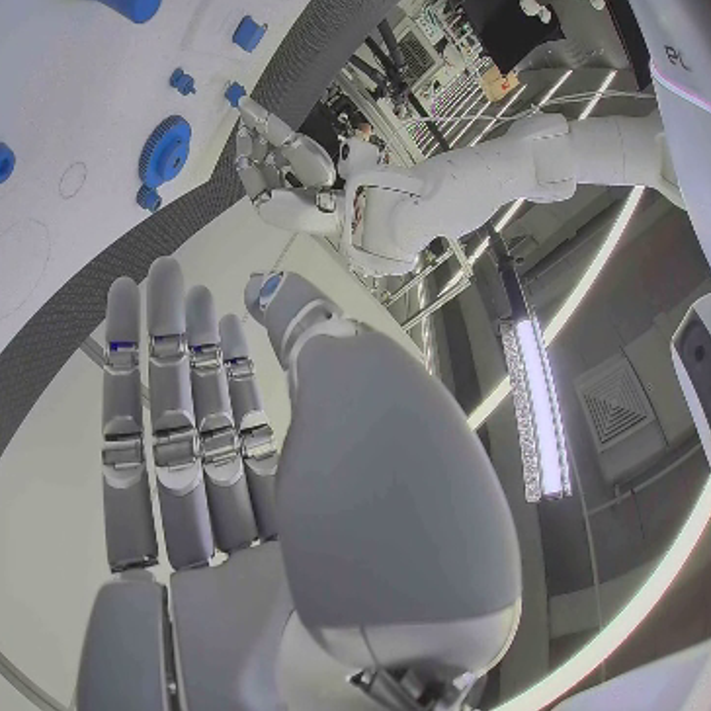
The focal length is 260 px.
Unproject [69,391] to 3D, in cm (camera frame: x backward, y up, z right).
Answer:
(-37.1, -5.4, -65.7)

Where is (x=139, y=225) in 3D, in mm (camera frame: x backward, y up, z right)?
(-222, 127, -239)

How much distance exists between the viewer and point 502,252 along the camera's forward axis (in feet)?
2.151

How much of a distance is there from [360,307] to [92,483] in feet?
3.613

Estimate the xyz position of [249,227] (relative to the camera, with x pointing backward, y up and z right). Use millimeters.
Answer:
(-933, 410, -401)

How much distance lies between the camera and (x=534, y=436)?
501 mm

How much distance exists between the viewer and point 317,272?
1.073 meters

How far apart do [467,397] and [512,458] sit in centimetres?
61.6

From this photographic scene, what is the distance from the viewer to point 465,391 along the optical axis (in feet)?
7.380

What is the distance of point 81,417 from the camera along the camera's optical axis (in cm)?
38.7

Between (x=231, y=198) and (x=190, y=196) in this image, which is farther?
(x=231, y=198)

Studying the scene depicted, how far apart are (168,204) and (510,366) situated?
708 mm

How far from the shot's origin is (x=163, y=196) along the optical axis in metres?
0.231

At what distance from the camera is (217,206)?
0.448m

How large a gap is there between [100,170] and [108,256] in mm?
110

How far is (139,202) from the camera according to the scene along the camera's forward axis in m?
0.183

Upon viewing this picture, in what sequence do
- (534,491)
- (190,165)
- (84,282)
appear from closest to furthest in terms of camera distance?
(84,282), (190,165), (534,491)

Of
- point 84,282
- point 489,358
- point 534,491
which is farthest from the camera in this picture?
point 489,358

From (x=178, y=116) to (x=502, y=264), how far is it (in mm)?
736

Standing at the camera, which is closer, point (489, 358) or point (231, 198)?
point (231, 198)

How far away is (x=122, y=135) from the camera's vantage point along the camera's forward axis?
116 mm

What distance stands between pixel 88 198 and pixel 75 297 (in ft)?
0.342
